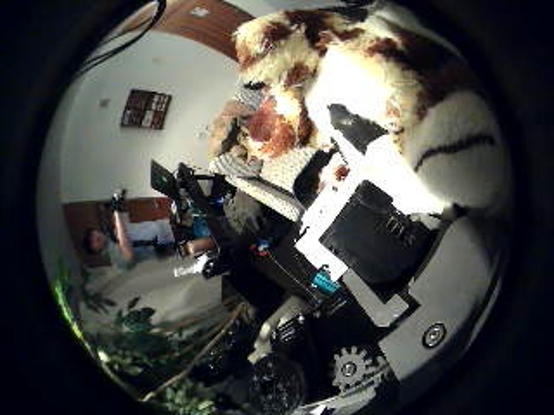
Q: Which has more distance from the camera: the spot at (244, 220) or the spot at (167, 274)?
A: The spot at (167, 274)
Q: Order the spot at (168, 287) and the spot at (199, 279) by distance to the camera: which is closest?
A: The spot at (168, 287)
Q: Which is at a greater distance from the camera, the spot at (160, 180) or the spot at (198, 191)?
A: The spot at (198, 191)
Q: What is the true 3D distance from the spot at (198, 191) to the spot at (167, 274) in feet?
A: 5.9 ft
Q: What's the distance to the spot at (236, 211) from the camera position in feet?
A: 4.1 ft
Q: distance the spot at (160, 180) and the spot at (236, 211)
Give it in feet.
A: 2.4 ft
